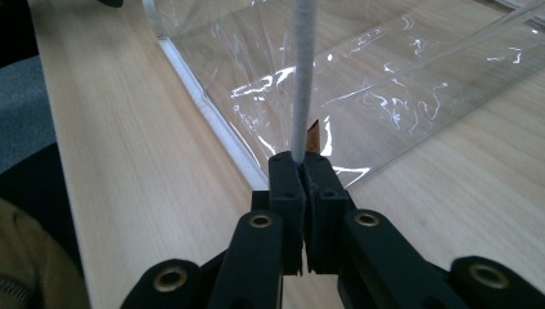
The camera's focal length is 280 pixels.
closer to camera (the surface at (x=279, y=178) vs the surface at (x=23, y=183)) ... The surface at (x=279, y=178)
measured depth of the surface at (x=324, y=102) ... 190 mm
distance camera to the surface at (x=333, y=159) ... 167 mm
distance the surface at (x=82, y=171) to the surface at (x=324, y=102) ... 165 mm
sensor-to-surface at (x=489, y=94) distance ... 179 mm
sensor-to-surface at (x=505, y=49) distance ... 200 mm
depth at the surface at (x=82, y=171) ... 180 mm
